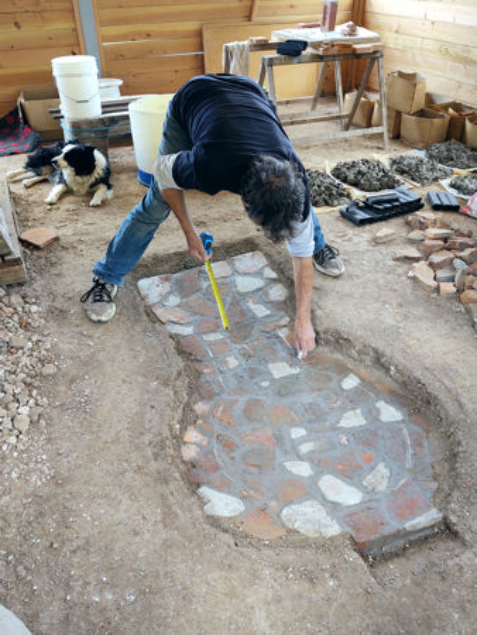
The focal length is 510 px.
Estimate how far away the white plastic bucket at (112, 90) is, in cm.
576.2
